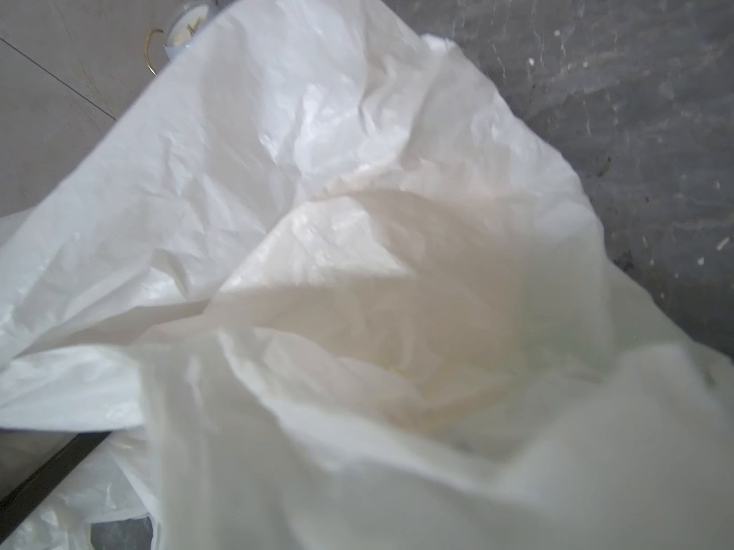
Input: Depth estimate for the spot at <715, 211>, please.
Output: 6.4 inches
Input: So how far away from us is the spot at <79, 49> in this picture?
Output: 16.9 inches
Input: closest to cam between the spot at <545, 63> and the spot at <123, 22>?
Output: The spot at <545, 63>
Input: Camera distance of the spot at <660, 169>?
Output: 7.0 inches
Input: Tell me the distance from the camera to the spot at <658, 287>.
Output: 6.4 inches
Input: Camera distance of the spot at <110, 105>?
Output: 18.3 inches
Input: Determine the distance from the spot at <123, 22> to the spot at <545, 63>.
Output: 22.9 inches
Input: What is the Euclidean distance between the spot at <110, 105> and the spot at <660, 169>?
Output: 25.5 inches
